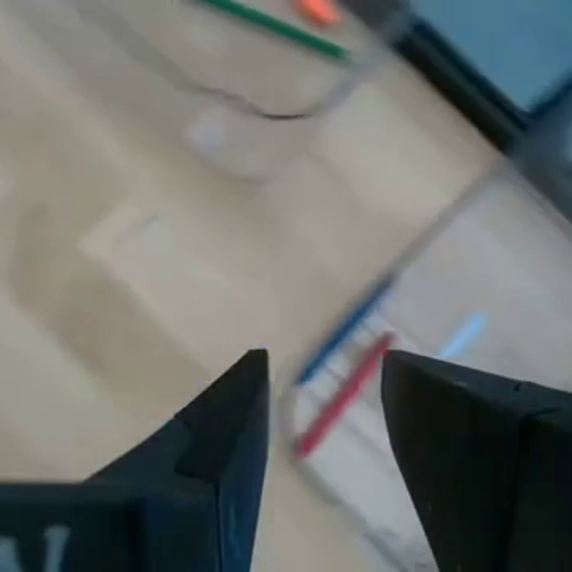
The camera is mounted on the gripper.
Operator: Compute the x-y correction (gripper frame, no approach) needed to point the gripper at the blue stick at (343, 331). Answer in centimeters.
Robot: The in-plane displacement from the gripper axis to the blue stick at (343, 331) amounts to 3.1 centimeters to the right and 8.3 centimeters down.
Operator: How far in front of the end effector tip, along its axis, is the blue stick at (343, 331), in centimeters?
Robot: 19.3 centimeters ahead.
